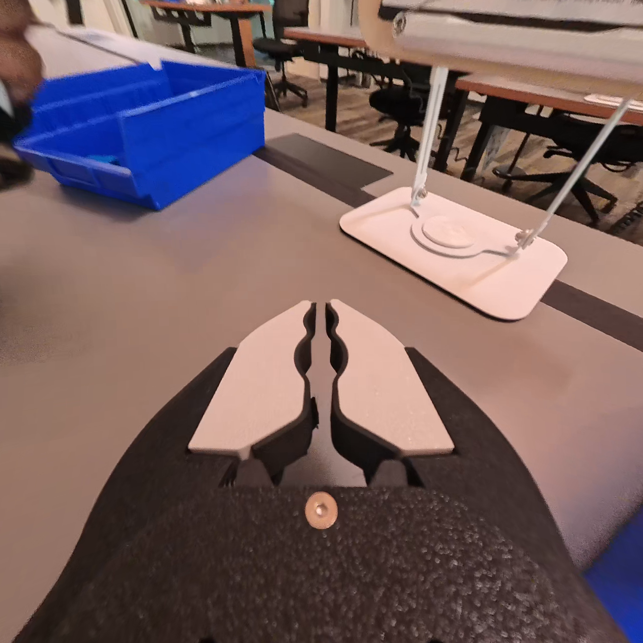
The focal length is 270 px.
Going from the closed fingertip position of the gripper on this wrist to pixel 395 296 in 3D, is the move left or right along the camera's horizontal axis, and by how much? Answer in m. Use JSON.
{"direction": "right", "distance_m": 0.071}

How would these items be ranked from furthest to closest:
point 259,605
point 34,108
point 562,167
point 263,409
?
point 562,167 > point 34,108 > point 263,409 > point 259,605

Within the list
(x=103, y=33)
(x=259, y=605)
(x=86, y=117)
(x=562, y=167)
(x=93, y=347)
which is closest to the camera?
(x=259, y=605)

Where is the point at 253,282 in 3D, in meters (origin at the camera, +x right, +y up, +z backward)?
(-0.067, 0.038, -0.265)

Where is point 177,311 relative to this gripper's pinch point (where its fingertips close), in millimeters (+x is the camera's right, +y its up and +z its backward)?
(-128, 0, -95)

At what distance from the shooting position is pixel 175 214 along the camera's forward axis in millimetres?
343

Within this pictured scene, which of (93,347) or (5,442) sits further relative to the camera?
(93,347)

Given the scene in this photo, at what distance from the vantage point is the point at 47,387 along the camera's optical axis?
0.19 m

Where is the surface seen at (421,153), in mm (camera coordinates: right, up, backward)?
(114, 192, -308)

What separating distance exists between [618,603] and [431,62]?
0.35m

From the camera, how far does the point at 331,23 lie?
386.0cm

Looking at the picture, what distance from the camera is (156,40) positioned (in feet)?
15.40

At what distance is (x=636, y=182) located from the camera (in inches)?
84.49

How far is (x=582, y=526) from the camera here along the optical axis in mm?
147

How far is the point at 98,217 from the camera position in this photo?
333 millimetres

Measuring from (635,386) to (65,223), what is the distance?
579mm

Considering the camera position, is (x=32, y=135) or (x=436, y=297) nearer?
(x=436, y=297)

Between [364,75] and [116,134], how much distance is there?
17.653ft

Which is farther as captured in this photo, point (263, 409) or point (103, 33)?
point (103, 33)

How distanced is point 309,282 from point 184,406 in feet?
0.67

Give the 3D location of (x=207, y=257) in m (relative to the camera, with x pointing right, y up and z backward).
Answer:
(-0.122, 0.068, -0.289)

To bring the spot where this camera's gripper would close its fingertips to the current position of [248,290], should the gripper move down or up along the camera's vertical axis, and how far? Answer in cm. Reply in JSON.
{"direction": "up", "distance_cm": 2.1}

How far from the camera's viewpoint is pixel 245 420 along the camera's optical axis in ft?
0.23

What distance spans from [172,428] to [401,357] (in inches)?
2.76

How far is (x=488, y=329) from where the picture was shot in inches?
9.28

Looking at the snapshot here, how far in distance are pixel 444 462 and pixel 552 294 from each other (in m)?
0.29

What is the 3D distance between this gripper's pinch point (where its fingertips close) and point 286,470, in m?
0.10
